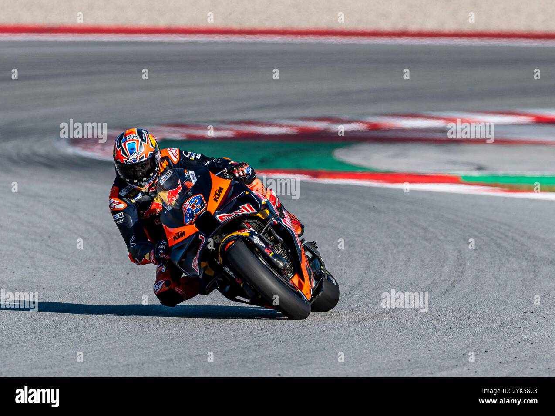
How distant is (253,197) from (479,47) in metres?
28.7

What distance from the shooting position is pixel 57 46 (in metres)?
40.1

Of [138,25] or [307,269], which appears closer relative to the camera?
[307,269]

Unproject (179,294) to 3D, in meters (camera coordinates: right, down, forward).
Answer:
(-0.75, 0.67, 13.62)

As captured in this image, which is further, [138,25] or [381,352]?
[138,25]

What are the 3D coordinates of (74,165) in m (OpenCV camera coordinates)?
(-2.92, -0.62, 25.37)

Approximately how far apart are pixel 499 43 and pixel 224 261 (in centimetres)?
2994

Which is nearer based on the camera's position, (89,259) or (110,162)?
(89,259)

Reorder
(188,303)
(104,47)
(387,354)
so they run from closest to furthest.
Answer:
(387,354), (188,303), (104,47)

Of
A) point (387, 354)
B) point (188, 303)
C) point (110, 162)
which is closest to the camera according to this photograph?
point (387, 354)

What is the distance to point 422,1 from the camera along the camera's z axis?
44.2m

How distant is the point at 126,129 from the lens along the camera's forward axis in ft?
94.2

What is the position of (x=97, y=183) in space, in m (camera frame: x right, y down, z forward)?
(-2.42, -0.32, 23.69)

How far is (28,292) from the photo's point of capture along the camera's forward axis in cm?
1536

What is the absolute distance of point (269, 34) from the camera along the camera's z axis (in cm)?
4281

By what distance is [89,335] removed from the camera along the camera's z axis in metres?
12.5

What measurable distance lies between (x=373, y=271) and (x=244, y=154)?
32.2 feet

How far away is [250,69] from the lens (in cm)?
3656

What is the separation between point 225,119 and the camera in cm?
2980

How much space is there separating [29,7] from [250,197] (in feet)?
105

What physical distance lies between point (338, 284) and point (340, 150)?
37.9 ft

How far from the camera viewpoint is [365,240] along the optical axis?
1834 cm

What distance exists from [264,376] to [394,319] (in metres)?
2.73
